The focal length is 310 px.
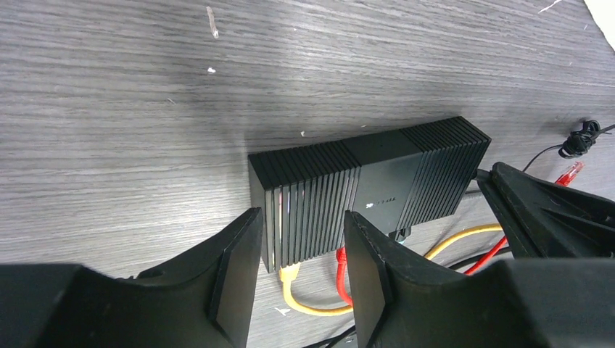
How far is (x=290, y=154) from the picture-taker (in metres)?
0.160

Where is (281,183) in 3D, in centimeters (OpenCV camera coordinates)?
(-1.2, 0.4, 14.4)

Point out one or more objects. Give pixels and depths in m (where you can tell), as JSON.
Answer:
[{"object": "red plug", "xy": [339, 265]}, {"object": "yellow plug", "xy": [290, 275], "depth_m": 0.224}]

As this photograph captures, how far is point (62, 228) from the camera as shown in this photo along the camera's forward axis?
0.142 metres

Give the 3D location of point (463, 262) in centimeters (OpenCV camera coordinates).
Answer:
(19.2, 10.8, 38.2)

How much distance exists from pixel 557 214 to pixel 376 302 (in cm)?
18.6

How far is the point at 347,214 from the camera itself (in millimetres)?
131

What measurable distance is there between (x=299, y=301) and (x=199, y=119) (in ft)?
0.679

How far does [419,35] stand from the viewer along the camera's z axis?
5.92 inches

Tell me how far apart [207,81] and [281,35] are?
0.035 m

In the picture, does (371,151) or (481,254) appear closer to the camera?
(371,151)

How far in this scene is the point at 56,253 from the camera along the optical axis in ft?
0.492

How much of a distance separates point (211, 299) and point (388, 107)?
140mm

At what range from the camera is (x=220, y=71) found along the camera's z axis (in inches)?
4.93

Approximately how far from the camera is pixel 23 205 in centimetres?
12.9

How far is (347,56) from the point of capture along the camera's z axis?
0.143 metres

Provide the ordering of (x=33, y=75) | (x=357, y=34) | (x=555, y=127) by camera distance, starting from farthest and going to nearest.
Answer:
(x=555, y=127) > (x=357, y=34) > (x=33, y=75)

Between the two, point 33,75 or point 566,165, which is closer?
point 33,75
